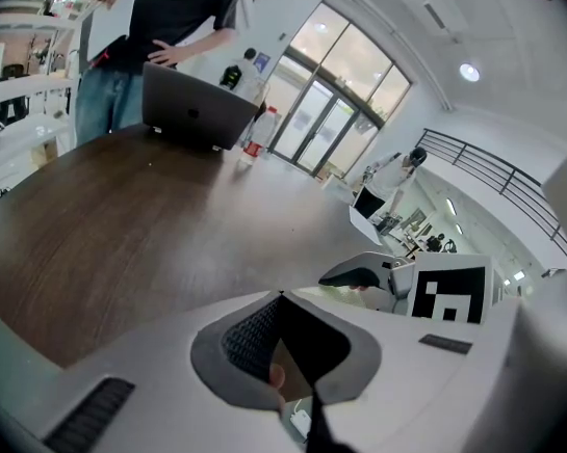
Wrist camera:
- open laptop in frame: Y
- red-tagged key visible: N
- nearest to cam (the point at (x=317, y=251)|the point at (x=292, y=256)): point at (x=292, y=256)
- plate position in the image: not found
